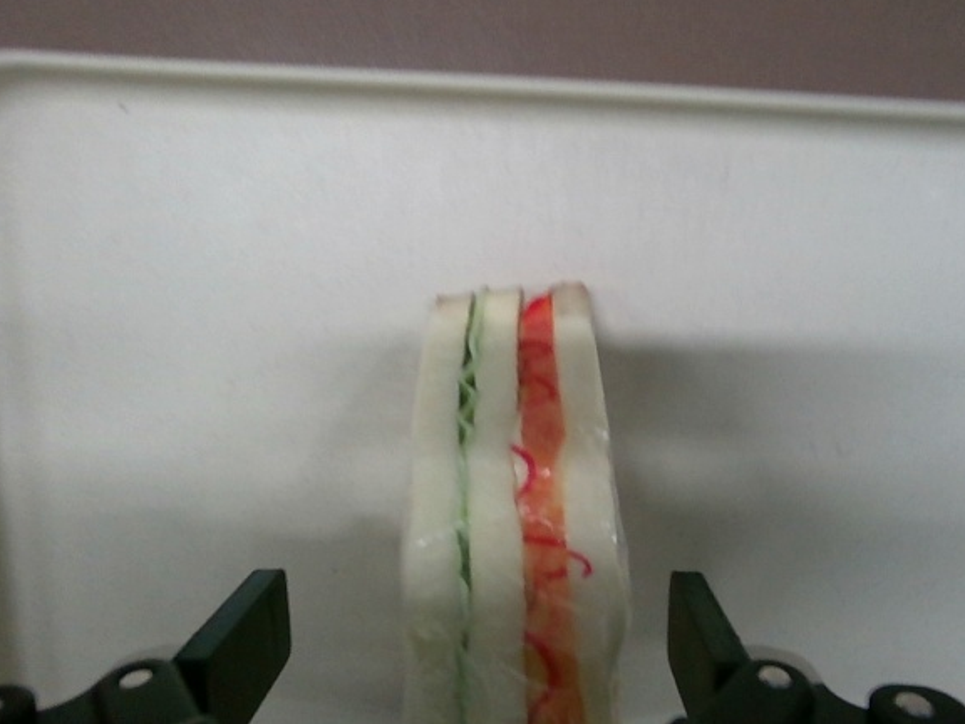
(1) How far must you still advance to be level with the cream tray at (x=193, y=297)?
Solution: 5 cm
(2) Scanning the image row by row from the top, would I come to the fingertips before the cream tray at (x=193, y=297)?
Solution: no
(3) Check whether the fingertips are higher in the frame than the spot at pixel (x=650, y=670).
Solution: yes
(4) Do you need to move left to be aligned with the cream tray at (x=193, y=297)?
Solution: yes
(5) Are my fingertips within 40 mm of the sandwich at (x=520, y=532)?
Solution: yes
